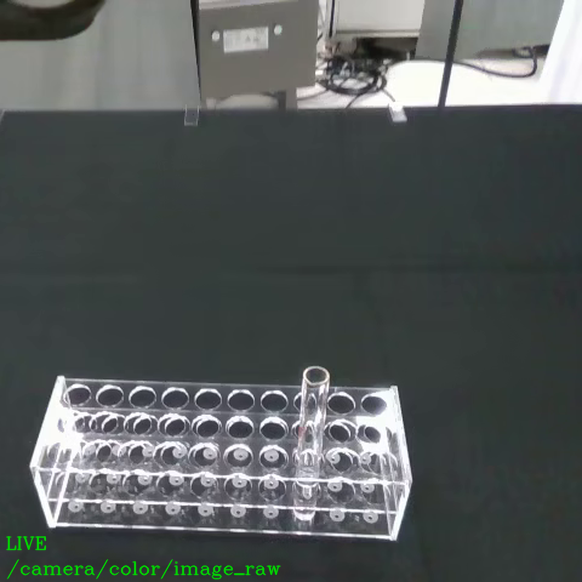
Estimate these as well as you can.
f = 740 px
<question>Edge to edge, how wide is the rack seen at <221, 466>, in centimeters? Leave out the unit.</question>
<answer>10.4</answer>
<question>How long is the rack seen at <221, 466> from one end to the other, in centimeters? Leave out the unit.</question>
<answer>24.7</answer>
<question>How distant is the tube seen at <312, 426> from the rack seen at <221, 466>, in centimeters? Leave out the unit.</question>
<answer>7.4</answer>
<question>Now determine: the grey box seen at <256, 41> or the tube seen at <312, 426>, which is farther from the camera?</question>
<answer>grey box</answer>
